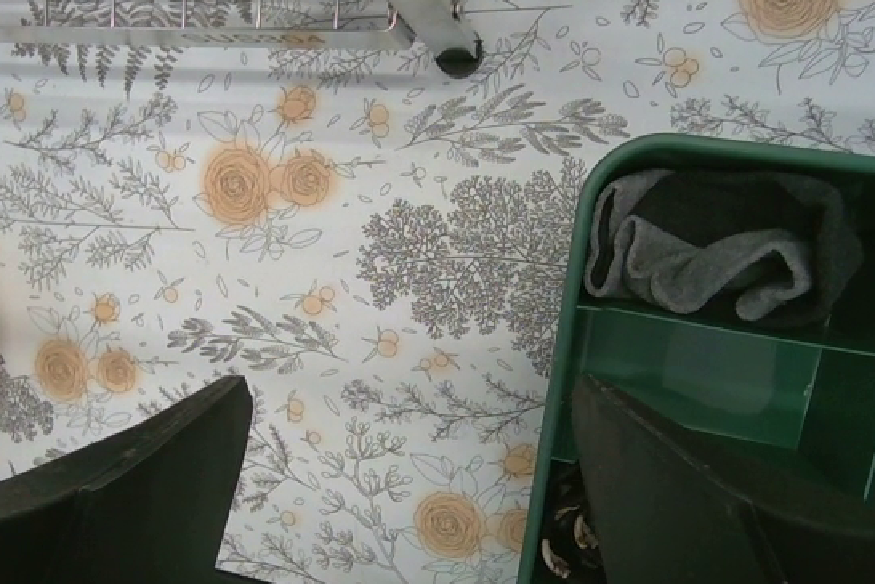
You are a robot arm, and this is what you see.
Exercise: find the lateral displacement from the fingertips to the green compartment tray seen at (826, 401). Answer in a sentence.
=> The lateral shift required before the jaws line up with the green compartment tray is 7.1 in to the right.
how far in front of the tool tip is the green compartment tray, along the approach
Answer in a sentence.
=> Counting only the direction the gripper points, the green compartment tray is ahead of the jaw tips by 2.5 in.
